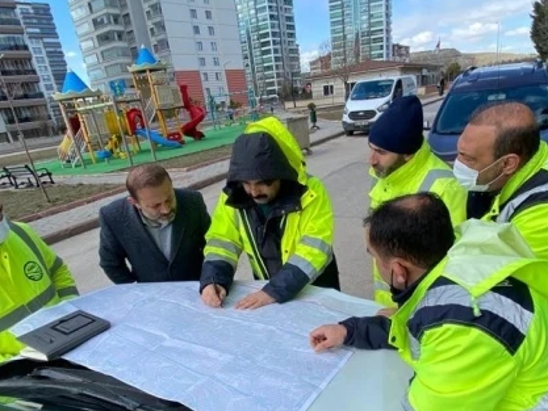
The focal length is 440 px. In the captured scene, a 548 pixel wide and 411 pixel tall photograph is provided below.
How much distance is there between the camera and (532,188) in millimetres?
1774

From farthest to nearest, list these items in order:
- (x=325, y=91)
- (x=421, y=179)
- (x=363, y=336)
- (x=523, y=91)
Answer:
(x=325, y=91)
(x=523, y=91)
(x=421, y=179)
(x=363, y=336)

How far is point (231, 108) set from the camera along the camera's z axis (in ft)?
145

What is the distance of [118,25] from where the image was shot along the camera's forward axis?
59227 millimetres

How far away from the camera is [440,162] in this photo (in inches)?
98.1

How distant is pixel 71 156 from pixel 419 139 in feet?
62.2

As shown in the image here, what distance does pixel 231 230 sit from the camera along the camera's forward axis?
7.73ft

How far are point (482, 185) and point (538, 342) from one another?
118 cm

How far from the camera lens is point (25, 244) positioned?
234 cm

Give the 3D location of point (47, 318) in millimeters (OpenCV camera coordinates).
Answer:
(-902, 461, 1795)

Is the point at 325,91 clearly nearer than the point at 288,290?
No

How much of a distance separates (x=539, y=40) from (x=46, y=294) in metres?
39.2

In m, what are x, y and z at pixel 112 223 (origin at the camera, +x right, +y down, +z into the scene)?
(-0.94, 0.12, 2.66)

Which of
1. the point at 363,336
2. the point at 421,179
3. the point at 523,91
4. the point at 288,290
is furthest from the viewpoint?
the point at 523,91

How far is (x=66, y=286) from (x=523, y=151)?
2.44 m

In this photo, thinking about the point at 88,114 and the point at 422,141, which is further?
the point at 88,114

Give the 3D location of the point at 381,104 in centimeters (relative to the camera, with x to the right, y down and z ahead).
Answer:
(391, -354, 1628)

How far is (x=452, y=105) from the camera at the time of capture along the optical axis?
6.71m

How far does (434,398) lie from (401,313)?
29 cm

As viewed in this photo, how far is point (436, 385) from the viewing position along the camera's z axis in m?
0.98

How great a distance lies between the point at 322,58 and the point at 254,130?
7848 cm

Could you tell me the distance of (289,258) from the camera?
6.66 feet
